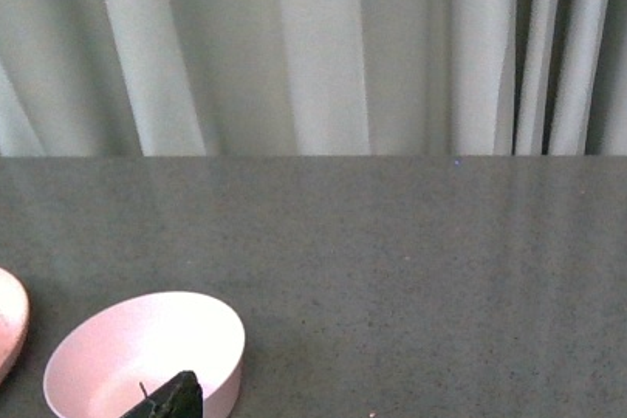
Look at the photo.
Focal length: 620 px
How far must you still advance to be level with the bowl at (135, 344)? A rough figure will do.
roughly 10 inches
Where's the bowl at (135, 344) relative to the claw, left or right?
left
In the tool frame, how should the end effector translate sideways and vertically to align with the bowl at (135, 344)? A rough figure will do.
left 8 inches; down 8 inches
